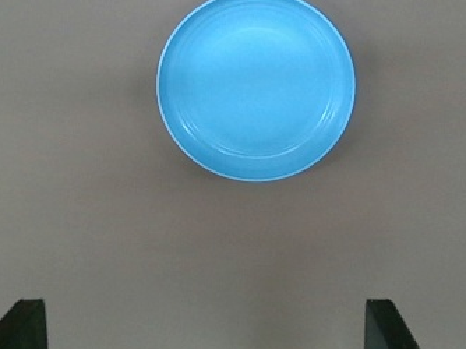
Q1. On the wrist camera, does the arm need to shift up or down to be pointed dead at the blue plate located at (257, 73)? Answer in a sentence.
A1. To be aimed dead at the blue plate, I should move in my camera view up.

Q2. How much farther forward along the gripper's pointing direction is the blue plate than the fingertips? Answer in a sentence.
A2. Moving straight along its axis, the tool tip reaches the level of the blue plate after 395 millimetres.

Q3. Check: the blue plate lies to the left of the end effector? Return a boolean.
A3. false

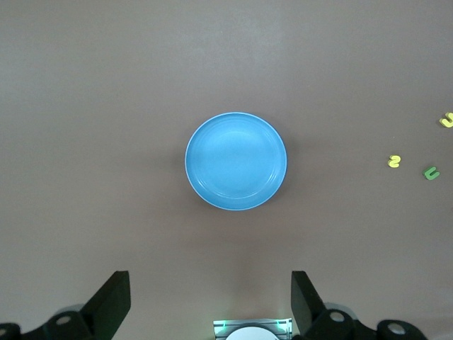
Q4. On the wrist camera, does the arm need to shift up or down to be pointed dead at the blue plate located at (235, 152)? Answer in a sentence.
A4. To be aimed dead at the blue plate, I should move in my camera view up.

Q5. How much farther forward along the gripper's pointing direction is the blue plate than the fingertips? Answer in a sentence.
A5. Moving straight along its axis, the tool tip reaches the level of the blue plate after 388 millimetres.

Q6. Check: the blue plate lies to the left of the end effector? Return a boolean.
A6. false

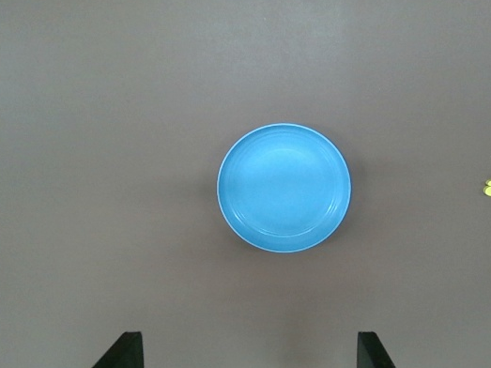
Q7. On the wrist camera, does the arm need to shift up or down to be pointed dead at the blue plate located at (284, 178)? Answer in a sentence.
A7. To be aimed dead at the blue plate, I should move in my camera view up.

Q8. How much farther forward along the gripper's pointing direction is the blue plate than the fingertips? Answer in a sentence.
A8. Moving straight along its axis, the tool tip reaches the level of the blue plate after 394 millimetres.

Q9. Check: the blue plate lies to the left of the end effector? Return a boolean.
A9. false

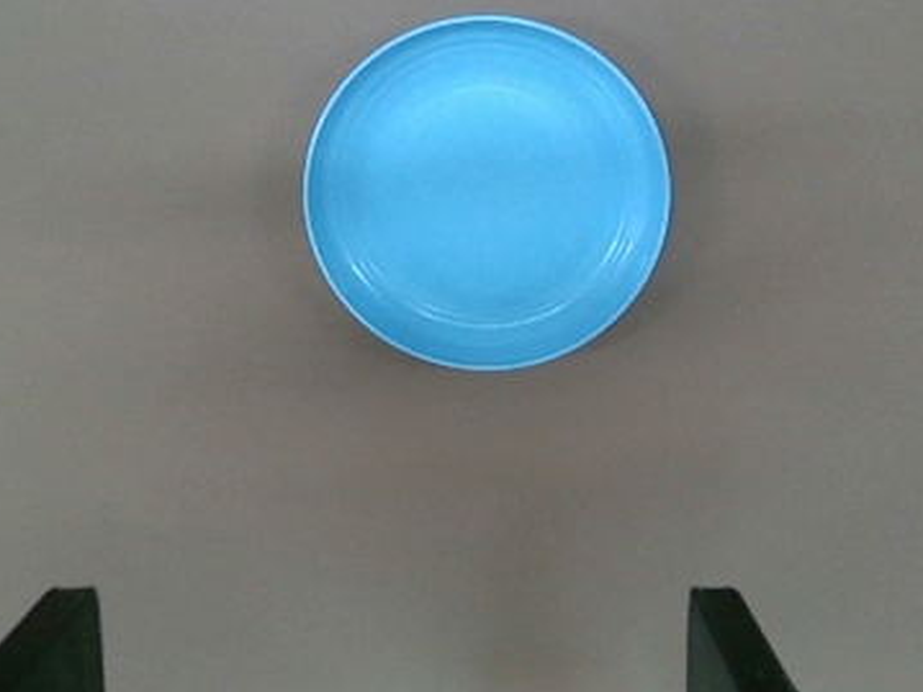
Q10. On the wrist camera, does the arm need to shift up or down to be pointed dead at the blue plate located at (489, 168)? Answer in a sentence.
A10. To be aimed dead at the blue plate, I should move in my camera view up.

Q11. How much farther forward along the gripper's pointing direction is the blue plate than the fingertips? Answer in a sentence.
A11. Moving straight along its axis, the tool tip reaches the level of the blue plate after 393 millimetres.

Q12. Check: the blue plate lies to the left of the end effector? Return a boolean.
A12. false

